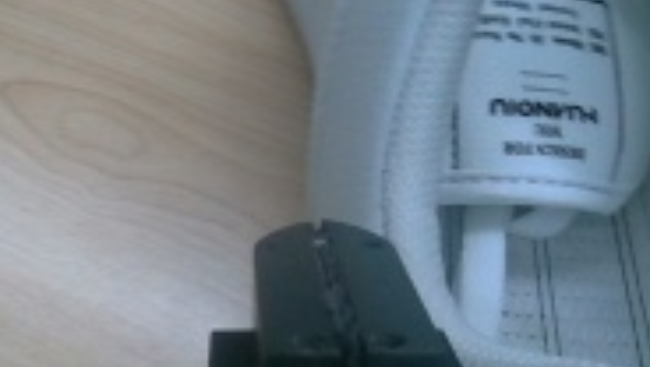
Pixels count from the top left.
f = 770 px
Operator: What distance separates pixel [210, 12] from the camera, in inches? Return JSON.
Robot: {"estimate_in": 9.1}
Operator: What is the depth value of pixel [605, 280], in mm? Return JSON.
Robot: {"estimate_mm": 177}
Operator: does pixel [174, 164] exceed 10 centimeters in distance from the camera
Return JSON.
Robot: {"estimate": true}
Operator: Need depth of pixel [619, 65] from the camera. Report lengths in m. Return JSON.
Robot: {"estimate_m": 0.163}
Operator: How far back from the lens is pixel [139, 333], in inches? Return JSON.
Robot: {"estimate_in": 7.0}
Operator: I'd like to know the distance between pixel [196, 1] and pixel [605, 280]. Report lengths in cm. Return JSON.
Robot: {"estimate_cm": 13.9}
